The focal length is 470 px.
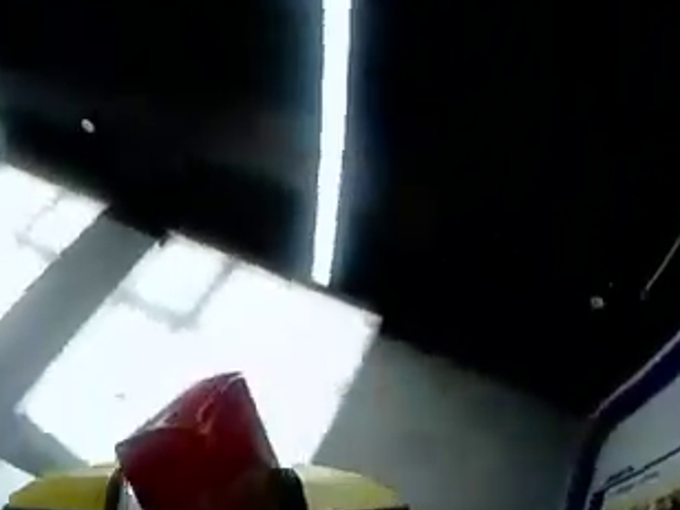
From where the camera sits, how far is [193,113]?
2.771m

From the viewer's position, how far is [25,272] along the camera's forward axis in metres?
2.937

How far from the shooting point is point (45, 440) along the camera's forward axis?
2.191 metres

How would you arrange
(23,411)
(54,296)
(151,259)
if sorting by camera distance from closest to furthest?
(23,411) < (54,296) < (151,259)

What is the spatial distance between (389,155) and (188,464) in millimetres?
2501

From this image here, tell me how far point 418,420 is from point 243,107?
6.853ft

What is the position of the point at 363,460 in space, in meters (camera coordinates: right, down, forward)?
(0.177, 1.122, 2.434)

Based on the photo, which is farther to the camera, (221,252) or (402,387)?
(221,252)

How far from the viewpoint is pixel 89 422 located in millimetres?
2364

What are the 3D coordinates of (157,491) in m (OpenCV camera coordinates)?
(-0.038, 0.054, 0.090)

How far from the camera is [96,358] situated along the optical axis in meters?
2.644

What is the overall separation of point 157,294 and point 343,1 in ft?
7.476

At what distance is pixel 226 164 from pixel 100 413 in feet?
5.898

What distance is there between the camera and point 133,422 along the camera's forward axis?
7.948 ft

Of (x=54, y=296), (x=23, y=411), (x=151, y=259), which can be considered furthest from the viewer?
(x=151, y=259)

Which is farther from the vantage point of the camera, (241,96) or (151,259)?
(151,259)

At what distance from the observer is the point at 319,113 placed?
248.9 cm

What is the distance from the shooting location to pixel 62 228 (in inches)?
128.17

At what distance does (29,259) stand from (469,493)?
3458 mm

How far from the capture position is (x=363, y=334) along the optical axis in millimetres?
2983

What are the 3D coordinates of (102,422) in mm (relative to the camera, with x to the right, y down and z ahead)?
(-1347, 1013, 2378)

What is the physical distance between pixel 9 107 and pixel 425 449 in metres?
4.326
